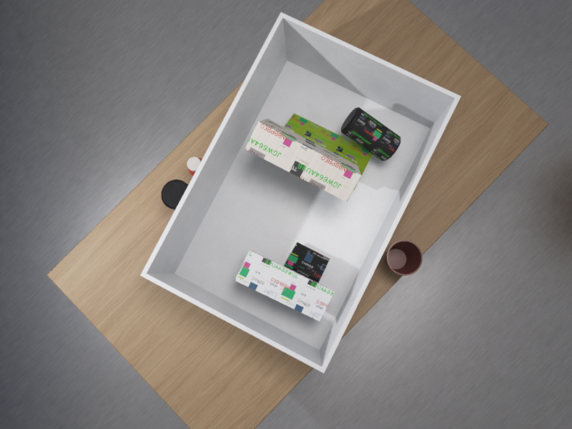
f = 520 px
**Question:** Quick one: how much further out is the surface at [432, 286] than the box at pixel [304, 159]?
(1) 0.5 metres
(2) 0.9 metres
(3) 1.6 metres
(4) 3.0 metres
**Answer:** 2

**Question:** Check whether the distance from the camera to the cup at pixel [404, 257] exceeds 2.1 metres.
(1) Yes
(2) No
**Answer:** 2

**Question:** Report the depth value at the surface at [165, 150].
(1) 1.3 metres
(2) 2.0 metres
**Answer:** 2

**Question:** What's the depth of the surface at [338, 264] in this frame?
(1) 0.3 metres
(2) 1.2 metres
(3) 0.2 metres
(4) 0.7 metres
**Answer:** 2

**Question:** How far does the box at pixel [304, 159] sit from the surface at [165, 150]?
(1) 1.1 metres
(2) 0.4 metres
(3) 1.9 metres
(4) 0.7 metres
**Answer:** 1

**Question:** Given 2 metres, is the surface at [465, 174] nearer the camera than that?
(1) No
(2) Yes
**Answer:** 2

